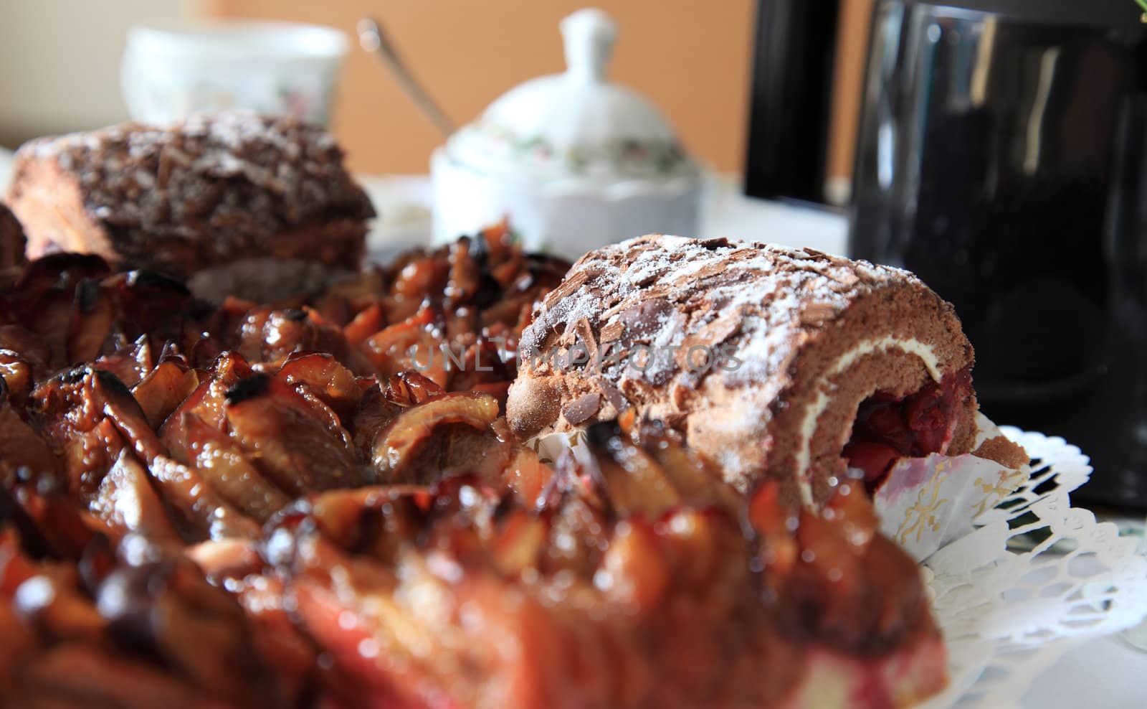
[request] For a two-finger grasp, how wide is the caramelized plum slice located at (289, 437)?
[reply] Approx. 2.0 cm
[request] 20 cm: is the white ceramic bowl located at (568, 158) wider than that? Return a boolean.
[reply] False
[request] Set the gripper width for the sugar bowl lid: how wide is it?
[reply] Approx. 8.8 cm
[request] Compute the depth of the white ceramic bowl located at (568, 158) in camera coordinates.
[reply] Approx. 67.0 cm
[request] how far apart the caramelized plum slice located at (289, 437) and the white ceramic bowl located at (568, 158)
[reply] Approx. 29.7 cm
